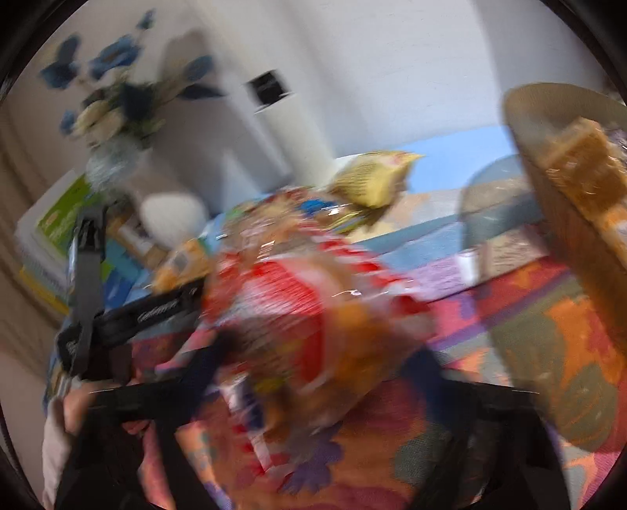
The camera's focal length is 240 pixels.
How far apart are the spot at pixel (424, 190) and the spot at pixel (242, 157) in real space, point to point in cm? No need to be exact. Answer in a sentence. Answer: The direct distance between the spot at pixel (424, 190) and the spot at pixel (242, 157) works out to 24 cm.
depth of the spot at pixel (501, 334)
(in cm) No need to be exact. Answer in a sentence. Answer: The spot at pixel (501, 334) is at a depth of 8 cm.
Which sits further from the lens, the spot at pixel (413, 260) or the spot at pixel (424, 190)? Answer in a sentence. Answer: Between the spot at pixel (413, 260) and the spot at pixel (424, 190), the one that lies farther from the camera is the spot at pixel (424, 190).
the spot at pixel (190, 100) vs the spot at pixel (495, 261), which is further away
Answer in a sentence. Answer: From the camera's viewpoint, the farther of the spot at pixel (190, 100) and the spot at pixel (495, 261) is the spot at pixel (190, 100).
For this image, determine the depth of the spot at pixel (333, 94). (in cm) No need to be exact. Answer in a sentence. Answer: The range from the camera to the spot at pixel (333, 94) is 22 cm.
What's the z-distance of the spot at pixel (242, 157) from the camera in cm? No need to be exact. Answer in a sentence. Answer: From the look of it, the spot at pixel (242, 157) is 30 cm from the camera.
